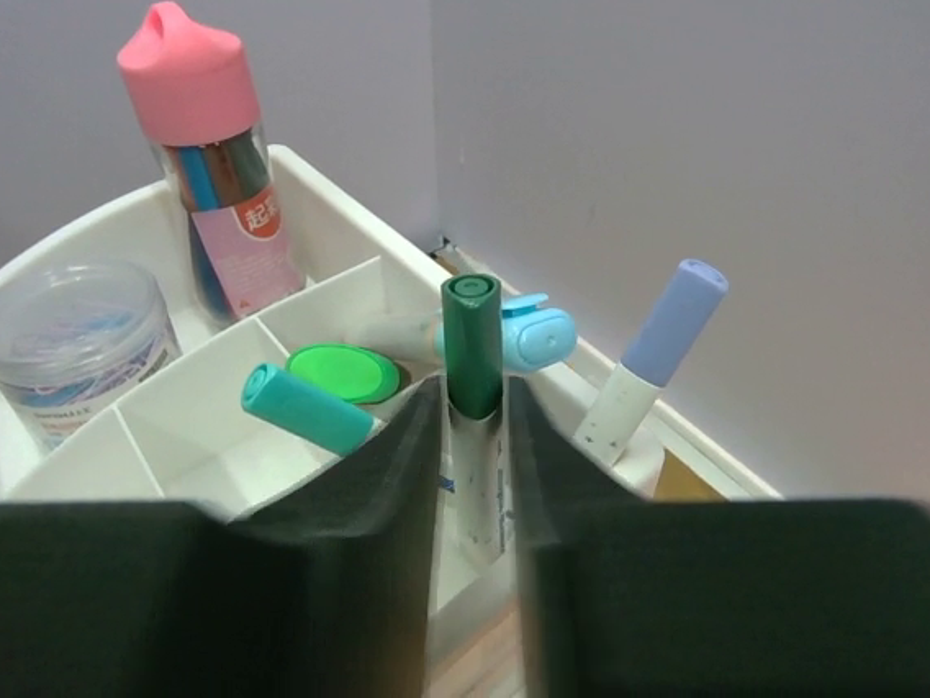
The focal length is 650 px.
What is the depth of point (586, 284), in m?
0.562
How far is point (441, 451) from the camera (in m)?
0.120
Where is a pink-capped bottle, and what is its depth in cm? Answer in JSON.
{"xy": [185, 67], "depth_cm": 21.5}
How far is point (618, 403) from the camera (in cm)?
16.4
